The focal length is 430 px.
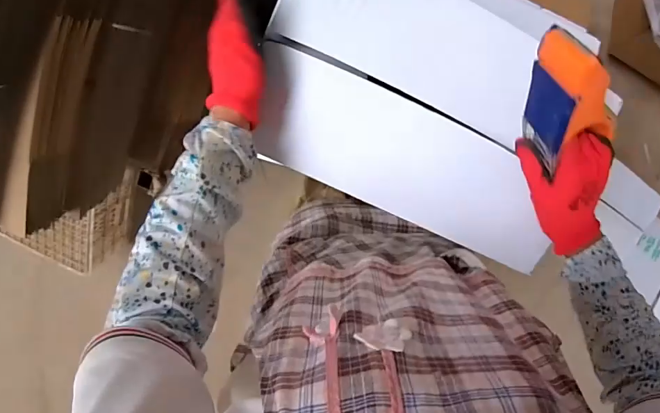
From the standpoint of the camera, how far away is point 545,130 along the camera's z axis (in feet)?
1.172

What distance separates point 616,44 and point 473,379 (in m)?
1.326

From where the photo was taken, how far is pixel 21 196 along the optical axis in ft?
1.894

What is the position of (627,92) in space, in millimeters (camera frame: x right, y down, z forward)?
(1017, -391, 1183)

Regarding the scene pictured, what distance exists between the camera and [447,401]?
23.2 centimetres

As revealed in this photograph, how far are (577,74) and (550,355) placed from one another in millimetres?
234

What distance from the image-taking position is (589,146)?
1.197ft

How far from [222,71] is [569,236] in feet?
1.269

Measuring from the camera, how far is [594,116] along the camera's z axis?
0.332 m

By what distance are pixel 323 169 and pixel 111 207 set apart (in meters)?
1.030

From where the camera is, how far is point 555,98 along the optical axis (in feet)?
1.080

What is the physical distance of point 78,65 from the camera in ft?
1.971

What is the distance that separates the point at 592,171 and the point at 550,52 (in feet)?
0.427

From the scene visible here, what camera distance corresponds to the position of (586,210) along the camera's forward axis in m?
0.386

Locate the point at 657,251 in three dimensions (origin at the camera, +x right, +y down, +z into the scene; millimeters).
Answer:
(1013, 143, 1048)

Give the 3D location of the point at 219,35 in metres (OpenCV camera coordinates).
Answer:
(-0.106, -0.161, 0.377)

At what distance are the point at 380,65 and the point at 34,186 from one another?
1.915ft

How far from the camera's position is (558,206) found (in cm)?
38.9
